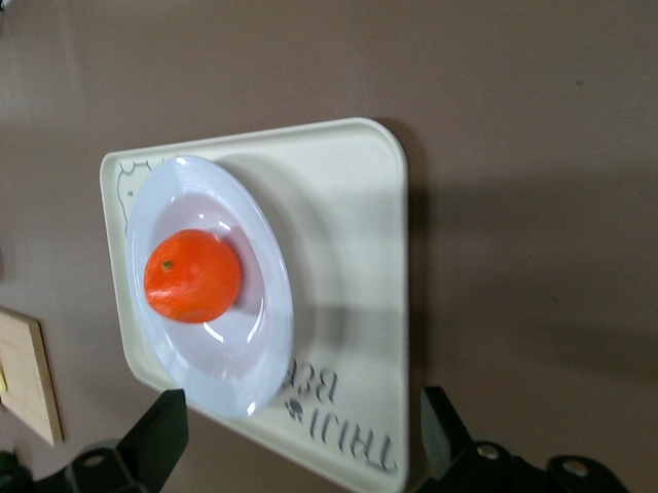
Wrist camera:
Can you tell how far the plate near (x=268, y=308) is from the camera?
[1] 7 in
[2] 13 in
Answer: 2
Please report the distance between the lens and the tray near (x=356, y=204).
[1] 10 in
[2] 6 in
Answer: 1
The spot at pixel (x=52, y=236) is how far from the camera?
[1] 6 in
[2] 24 in
[3] 48 in
[4] 12 in
Answer: 2
